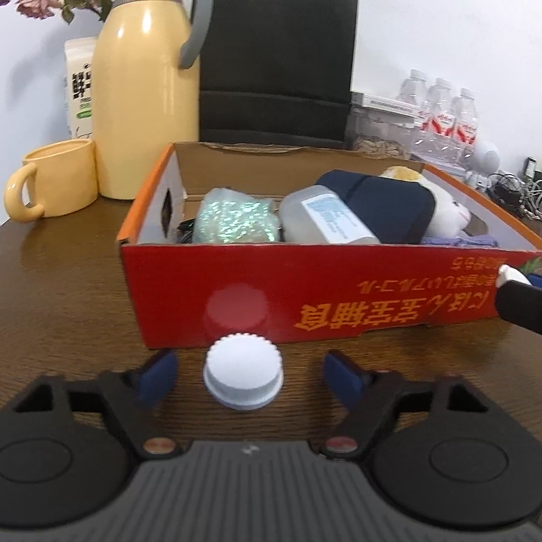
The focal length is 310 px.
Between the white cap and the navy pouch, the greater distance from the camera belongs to the navy pouch.
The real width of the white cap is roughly 40 mm.
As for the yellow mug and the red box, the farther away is the yellow mug.
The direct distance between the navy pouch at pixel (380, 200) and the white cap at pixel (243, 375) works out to 163 mm.
